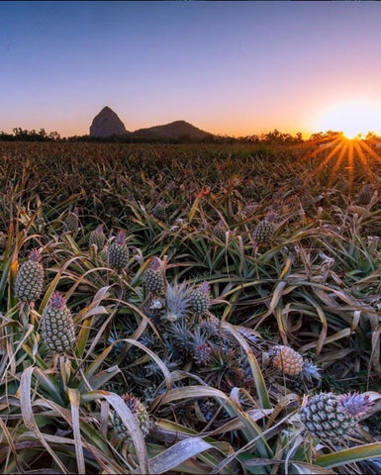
Estimate the camera's range to the ripe pineapple @ x=333, y=415.

1.40 metres

So how far away from us is the pineapple crown @ x=176, y=301 in this picture?

1.90 metres

Which has the larger distance to the camera, point x=244, y=284 or point x=124, y=359?

point x=244, y=284

how far apart the pineapple crown @ x=176, y=301 and the ripe pineapple @ x=333, y=415

0.75 metres

How do point x=265, y=267 and point x=200, y=365 compare, which is closer to the camera?

point x=200, y=365

